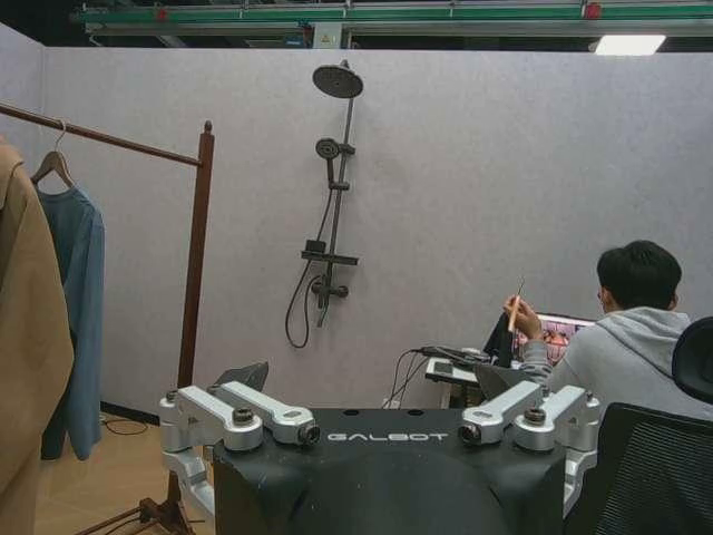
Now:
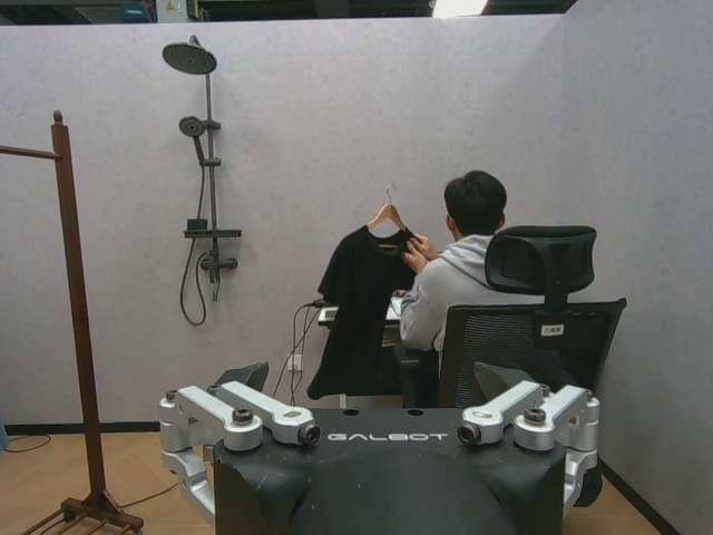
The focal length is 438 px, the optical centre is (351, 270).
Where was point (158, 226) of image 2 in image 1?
[278, 243]
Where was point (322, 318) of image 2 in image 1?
[431, 370]
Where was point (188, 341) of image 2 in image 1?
[286, 362]
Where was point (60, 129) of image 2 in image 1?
[207, 138]
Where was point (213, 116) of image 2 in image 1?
[349, 140]
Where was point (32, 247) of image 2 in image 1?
[166, 246]
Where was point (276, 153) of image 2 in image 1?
[407, 184]
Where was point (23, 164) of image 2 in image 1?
[174, 169]
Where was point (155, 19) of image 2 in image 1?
[311, 48]
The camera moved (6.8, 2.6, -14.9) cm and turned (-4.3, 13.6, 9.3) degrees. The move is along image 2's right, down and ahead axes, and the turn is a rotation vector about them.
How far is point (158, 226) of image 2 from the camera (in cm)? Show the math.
Match in image 1: (278, 243)
Lens distortion: small
With the camera's turn undone = (278, 243) rotated by (4.3, -13.6, -9.3) degrees = (157, 229)
Shift in y = 229 - 226 = 3 px, too small to triangulate
Depth ≈ 221.2 cm
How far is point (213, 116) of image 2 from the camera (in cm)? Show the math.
Match in image 1: (349, 140)
Lens distortion: small
With the camera's turn undone = (349, 140) rotated by (4.3, -13.6, -9.3) degrees = (216, 109)
Shift in y = 109 - 116 = -7 px, too small to triangulate
Depth ≈ 215.2 cm
